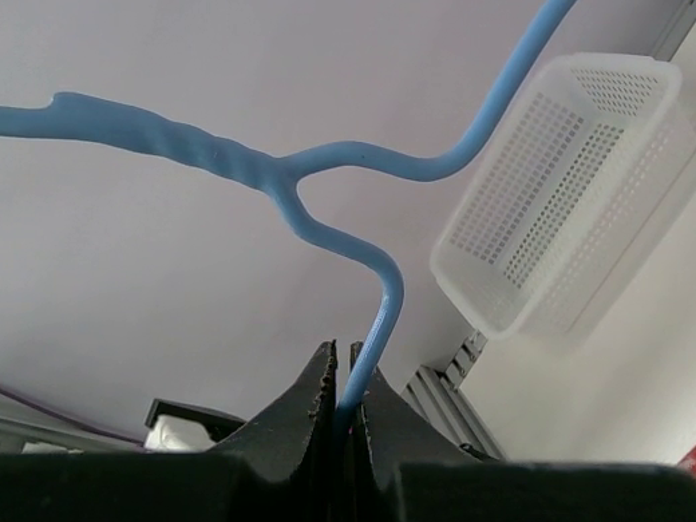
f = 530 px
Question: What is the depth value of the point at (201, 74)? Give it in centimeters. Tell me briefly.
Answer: The point at (201, 74) is at a depth of 64.5 cm.

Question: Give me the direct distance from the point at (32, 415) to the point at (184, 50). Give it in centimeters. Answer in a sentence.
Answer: The direct distance between the point at (32, 415) and the point at (184, 50) works out to 56.1 cm.

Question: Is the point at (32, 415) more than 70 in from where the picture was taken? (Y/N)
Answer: N

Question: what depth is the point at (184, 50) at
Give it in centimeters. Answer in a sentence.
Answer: In camera coordinates, the point at (184, 50) has a depth of 63.0 cm.

